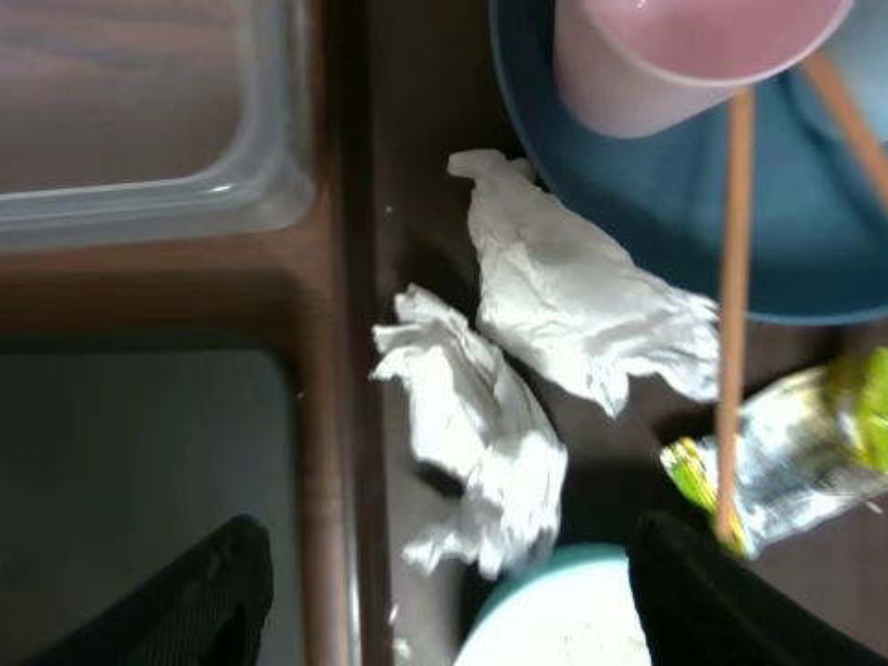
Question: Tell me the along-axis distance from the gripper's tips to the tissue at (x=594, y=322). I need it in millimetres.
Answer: 118 millimetres

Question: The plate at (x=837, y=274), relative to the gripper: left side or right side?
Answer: right

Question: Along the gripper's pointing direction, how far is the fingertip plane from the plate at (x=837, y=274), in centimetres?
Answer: 13.3 centimetres

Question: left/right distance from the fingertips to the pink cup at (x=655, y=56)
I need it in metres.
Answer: right by 0.055 metres

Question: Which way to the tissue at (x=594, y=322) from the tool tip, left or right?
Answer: right

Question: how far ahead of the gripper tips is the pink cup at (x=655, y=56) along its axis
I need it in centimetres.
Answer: 9.8 centimetres

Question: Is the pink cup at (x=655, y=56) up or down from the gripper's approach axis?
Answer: up

